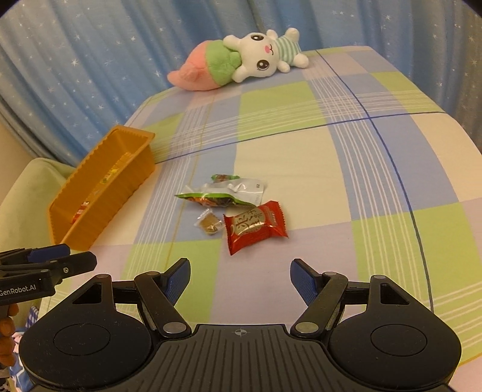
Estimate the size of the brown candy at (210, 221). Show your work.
Real size ≈ 2.4 cm
Edges: (202, 230), (216, 216)
Apparent size = √((216 - 202)² + (230 - 216)²) = 20 px
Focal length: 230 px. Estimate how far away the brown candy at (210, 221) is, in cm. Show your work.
Distance from the camera = focal length · real size / apparent size = 230 · 2.4 / 20 = 27.6 cm
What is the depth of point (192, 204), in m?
0.31
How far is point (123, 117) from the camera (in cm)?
87.8
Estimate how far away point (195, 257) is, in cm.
26.1
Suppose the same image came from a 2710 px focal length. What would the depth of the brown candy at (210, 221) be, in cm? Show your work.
Distance from the camera = focal length · real size / apparent size = 2710 · 2.4 / 20 = 325.2 cm
